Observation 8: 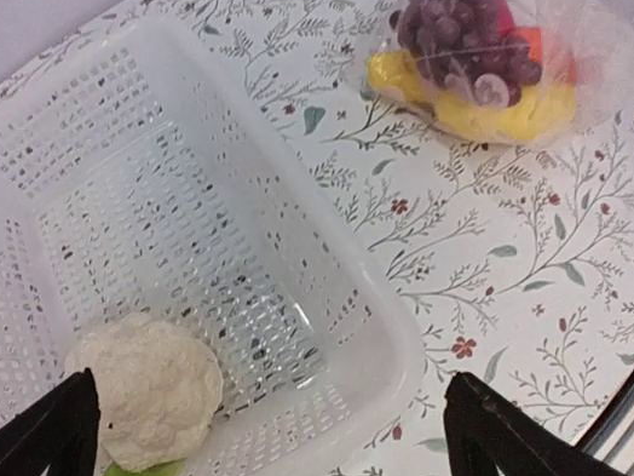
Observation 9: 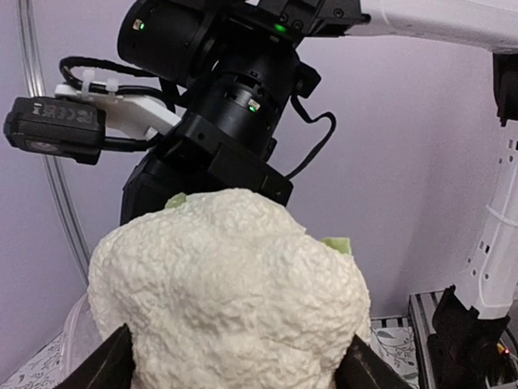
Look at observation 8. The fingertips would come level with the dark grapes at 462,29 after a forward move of 0.22 meters.
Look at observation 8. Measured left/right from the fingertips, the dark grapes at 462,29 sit 0.14 meters to the right.
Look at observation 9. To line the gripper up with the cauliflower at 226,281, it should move 0.00 meters to the left and 0.03 meters up.
